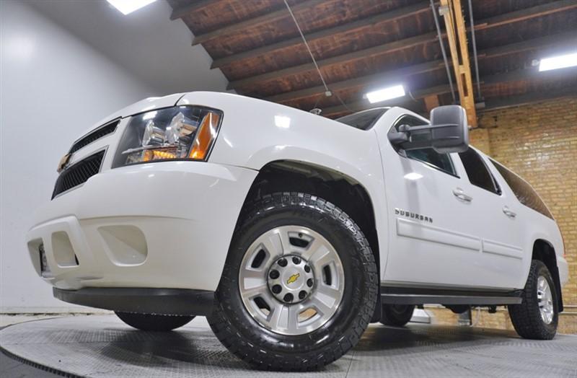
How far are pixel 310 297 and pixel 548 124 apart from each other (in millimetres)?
9866

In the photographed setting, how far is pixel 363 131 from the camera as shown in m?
2.30

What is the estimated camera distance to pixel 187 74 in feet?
26.9

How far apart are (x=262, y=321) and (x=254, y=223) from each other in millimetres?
398

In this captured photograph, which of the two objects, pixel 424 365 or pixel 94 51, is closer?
pixel 424 365

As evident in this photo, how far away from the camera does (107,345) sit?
2117 mm

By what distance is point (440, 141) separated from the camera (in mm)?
2236

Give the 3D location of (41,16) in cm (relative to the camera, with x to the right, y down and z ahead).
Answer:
(-338, -236, 558)

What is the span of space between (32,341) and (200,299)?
47.1 inches

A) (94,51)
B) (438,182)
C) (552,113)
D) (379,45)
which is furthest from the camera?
(552,113)

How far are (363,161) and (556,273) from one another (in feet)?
10.3

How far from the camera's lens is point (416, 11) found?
22.5 ft

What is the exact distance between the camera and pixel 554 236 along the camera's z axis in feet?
13.6

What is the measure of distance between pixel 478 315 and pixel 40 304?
26.2ft

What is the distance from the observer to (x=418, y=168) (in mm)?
2516

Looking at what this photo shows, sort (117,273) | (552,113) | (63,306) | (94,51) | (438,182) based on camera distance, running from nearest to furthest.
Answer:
(117,273) < (438,182) < (63,306) < (94,51) < (552,113)

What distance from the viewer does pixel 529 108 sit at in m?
9.69

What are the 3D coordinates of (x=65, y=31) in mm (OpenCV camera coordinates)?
(-3265, -2312, 5980)

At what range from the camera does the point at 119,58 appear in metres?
7.01

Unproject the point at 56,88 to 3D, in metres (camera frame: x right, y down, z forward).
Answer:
(-3.17, -1.38, 5.57)

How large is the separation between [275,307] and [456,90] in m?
8.80

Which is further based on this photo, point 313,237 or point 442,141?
point 442,141

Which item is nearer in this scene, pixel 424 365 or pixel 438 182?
pixel 424 365
